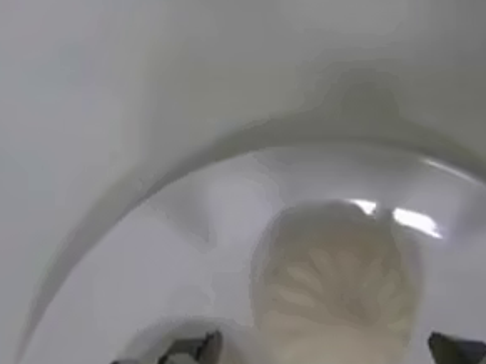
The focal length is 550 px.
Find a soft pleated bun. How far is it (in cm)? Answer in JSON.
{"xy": [329, 293], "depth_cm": 28.5}
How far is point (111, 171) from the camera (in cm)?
28.7
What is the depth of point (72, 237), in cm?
28.4
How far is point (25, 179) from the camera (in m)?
0.284
